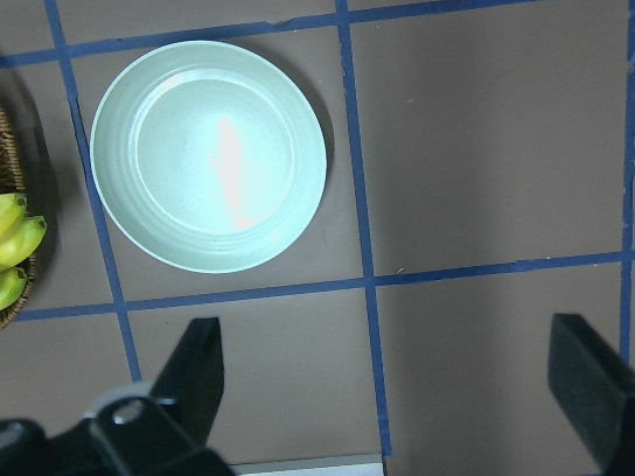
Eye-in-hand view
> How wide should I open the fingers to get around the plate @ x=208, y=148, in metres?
roughly 0.20 metres
